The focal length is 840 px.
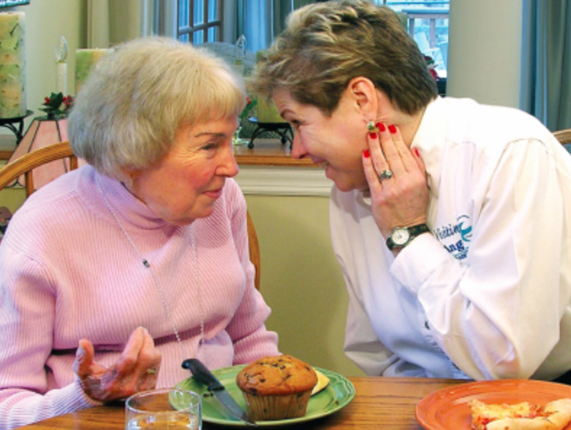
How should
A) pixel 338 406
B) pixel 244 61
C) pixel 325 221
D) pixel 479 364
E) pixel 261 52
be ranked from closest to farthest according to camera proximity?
pixel 338 406, pixel 479 364, pixel 261 52, pixel 325 221, pixel 244 61

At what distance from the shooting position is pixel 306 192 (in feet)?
6.91

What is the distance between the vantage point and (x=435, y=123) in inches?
56.0

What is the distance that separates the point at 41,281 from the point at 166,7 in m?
2.21

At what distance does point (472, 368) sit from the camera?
1241 millimetres

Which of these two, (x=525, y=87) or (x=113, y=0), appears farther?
(x=525, y=87)

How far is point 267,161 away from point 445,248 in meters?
0.82

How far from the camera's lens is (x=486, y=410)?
1002mm

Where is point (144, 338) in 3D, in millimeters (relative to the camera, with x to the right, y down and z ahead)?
(-181, 158, 1083)

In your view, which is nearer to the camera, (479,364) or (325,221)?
(479,364)

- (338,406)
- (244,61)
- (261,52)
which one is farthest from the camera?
(244,61)

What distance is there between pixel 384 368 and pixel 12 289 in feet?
2.33

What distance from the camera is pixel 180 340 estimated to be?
143 centimetres

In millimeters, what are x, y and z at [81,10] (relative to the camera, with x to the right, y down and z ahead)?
(-744, -747, 3099)

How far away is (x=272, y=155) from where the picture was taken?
6.96ft

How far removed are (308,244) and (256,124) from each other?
1.26ft

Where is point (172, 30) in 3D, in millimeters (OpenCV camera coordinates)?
(-449, -733, 3371)

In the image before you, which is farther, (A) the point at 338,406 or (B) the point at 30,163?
(B) the point at 30,163

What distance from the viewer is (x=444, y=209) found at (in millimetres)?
1370

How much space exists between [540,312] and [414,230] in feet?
0.84

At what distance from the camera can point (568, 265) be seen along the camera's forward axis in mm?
1241

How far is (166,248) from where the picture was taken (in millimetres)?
1436

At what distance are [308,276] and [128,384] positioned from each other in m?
1.10
